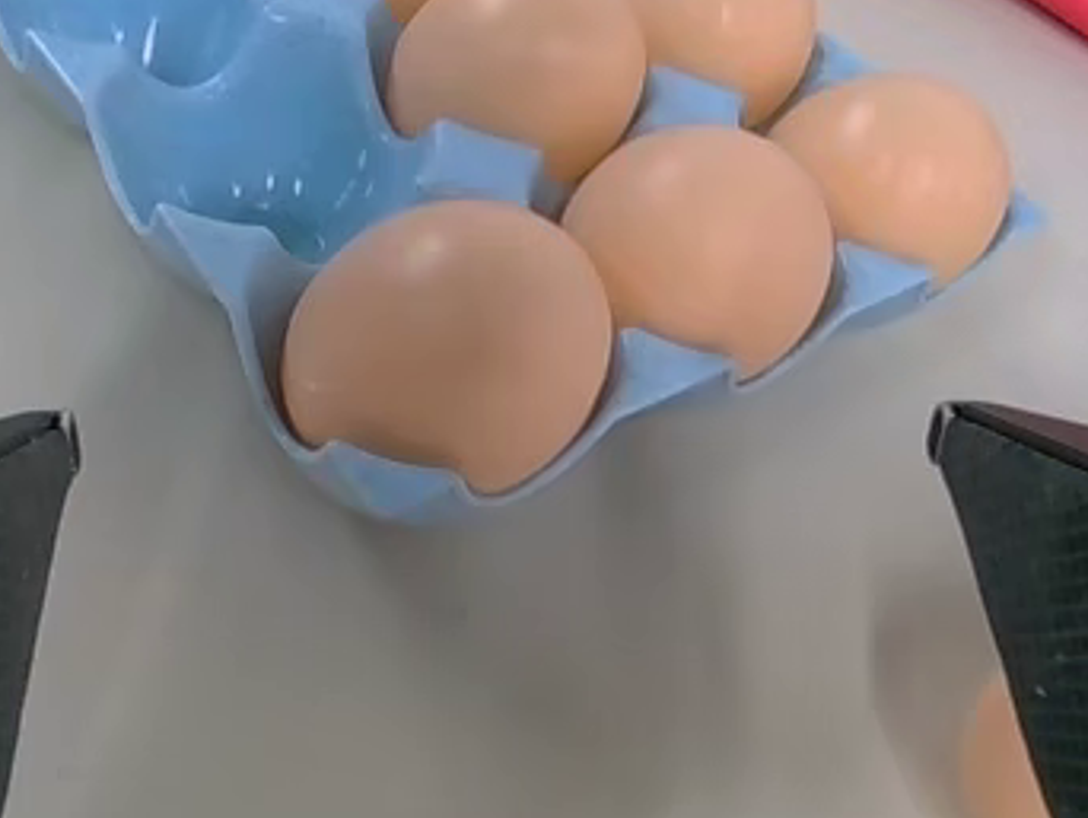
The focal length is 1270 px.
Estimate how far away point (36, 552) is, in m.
0.095
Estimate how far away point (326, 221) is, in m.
0.213
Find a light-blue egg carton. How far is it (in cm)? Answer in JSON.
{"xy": [224, 97], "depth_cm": 21.4}
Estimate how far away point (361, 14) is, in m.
0.222
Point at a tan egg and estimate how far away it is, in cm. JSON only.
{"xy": [450, 338], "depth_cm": 15.6}
